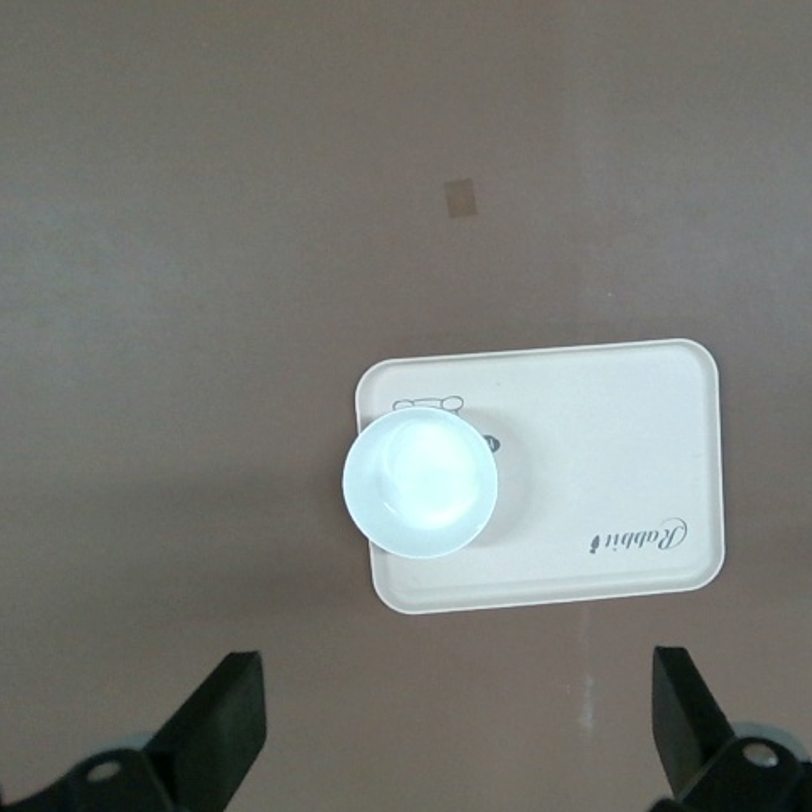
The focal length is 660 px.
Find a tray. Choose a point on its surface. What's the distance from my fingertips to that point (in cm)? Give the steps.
Where the fingertips would meet: at (461, 661), depth ≈ 16.4 cm
Tray: at (604, 432), depth ≈ 56.4 cm
Forward = object depth − fingertip depth = 56.4 − 16.4 = 40.0 cm
Right of the fingertips ≈ 9.8 cm
Down from the fingertips ≈ -4.6 cm
Distance = √(forward² + right² + down²) = √(40.0² + 9.8² + (-4.6)²) = 41.4 cm
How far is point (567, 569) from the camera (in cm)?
57.4
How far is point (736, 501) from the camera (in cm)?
57.6
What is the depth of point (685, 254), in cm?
55.3
